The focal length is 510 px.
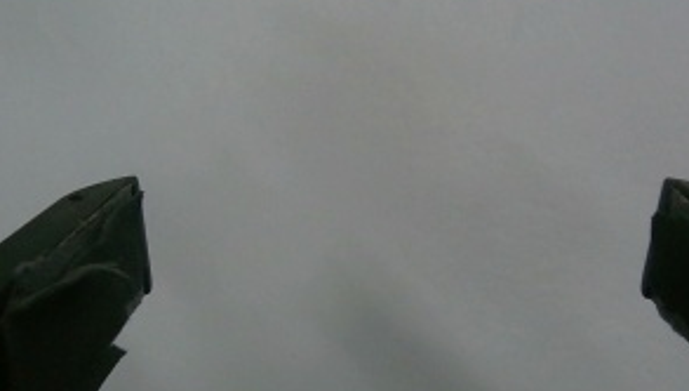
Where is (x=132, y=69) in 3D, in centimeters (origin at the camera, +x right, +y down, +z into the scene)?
(-8.0, -4.8, 19.1)

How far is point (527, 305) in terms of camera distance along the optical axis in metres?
0.164

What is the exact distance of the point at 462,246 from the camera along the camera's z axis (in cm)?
17.1

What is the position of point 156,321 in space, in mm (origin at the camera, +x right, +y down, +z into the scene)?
(-56, 38, 155)

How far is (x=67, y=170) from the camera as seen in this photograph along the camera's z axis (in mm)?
172

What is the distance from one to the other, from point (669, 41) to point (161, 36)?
0.211 meters

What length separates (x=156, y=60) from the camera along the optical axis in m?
0.193

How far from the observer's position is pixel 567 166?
0.607 ft

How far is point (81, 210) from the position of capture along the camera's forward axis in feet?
0.251

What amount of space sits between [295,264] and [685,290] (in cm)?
10.9

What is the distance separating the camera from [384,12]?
21.0 cm

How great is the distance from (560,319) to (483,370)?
0.101ft

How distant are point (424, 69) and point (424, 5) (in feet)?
0.111

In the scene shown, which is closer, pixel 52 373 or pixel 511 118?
pixel 52 373

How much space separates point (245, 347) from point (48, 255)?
9.6 cm

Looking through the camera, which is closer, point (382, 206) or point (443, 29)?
point (382, 206)

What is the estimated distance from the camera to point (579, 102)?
19.7 centimetres

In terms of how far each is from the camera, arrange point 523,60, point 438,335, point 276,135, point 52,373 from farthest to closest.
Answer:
point 523,60
point 276,135
point 438,335
point 52,373

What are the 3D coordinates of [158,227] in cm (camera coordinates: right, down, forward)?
(-6.0, 1.0, 16.7)

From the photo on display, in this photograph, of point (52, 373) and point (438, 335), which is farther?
point (438, 335)

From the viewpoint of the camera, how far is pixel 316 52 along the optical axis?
199 millimetres

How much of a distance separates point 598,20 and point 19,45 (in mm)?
235

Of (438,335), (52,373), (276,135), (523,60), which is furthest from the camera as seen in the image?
(523,60)
